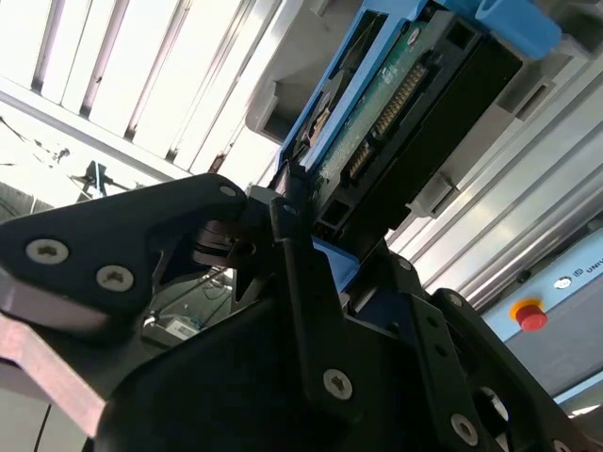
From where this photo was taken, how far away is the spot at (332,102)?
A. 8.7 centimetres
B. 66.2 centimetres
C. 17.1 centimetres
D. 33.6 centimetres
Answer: C
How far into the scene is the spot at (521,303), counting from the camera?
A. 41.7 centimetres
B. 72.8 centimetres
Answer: A
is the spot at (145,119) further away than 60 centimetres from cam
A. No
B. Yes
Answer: A
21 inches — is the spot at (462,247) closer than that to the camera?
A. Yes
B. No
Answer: A
